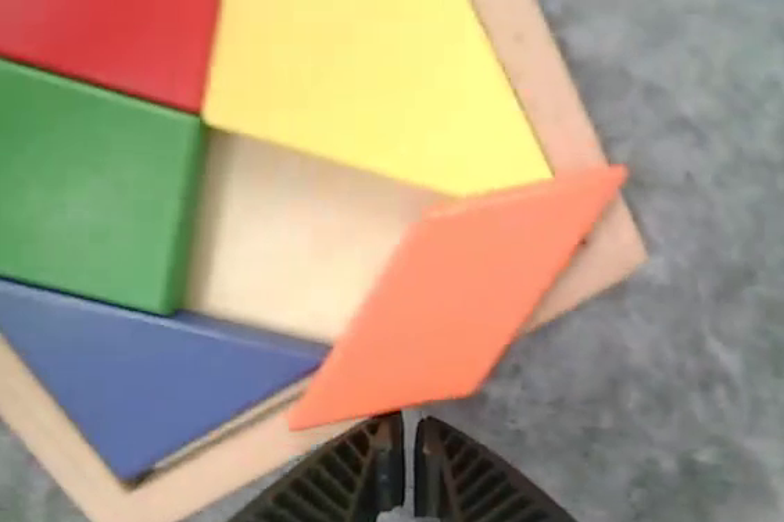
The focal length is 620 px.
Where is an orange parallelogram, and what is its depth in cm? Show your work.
Pixel: (453, 300)
Edges: (395, 252), (512, 338)
Apparent size = √((512 - 395)² + (338 - 252)²) = 145 px
Actual size ≈ 2.6 cm
Distance from the camera = focal length × actual size / apparent size = 620 × 2.6 / 145 = 11.1 cm
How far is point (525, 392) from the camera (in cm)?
13.5
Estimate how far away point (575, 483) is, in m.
0.14
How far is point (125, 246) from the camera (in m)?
0.11
